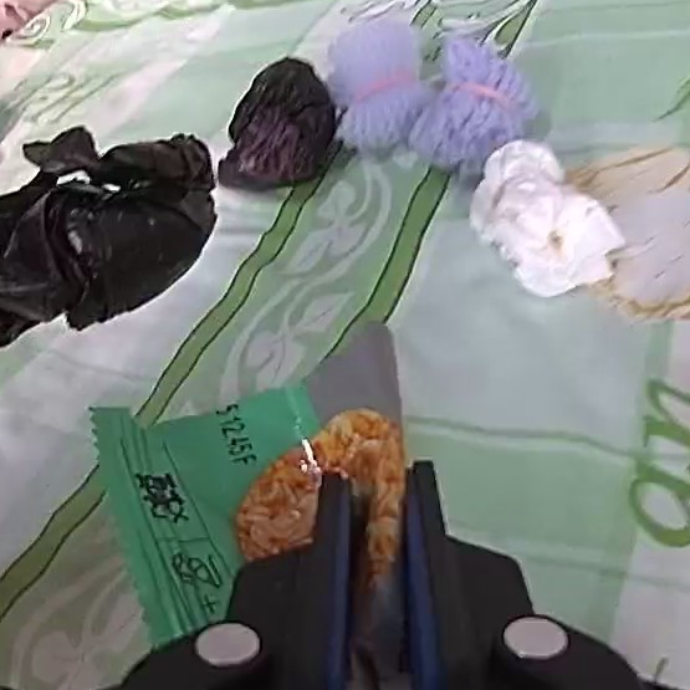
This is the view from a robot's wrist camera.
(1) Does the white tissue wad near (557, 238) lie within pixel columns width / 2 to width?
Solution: Yes
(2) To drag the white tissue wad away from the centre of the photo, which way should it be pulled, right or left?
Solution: Right
